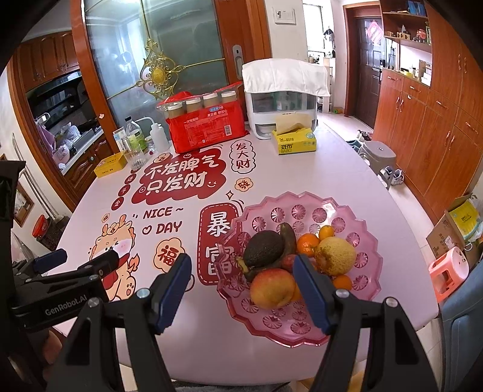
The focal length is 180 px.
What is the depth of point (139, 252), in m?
0.39
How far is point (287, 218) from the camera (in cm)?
35.7
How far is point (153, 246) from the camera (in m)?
0.39
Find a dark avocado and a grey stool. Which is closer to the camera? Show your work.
Dark avocado: at (264, 249), depth ~ 28.4 cm
Grey stool: at (379, 155), depth ~ 103.6 cm
Comparison: 28.4 < 103.6
Closer: dark avocado
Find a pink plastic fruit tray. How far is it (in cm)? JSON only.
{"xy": [289, 326], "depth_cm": 21.7}
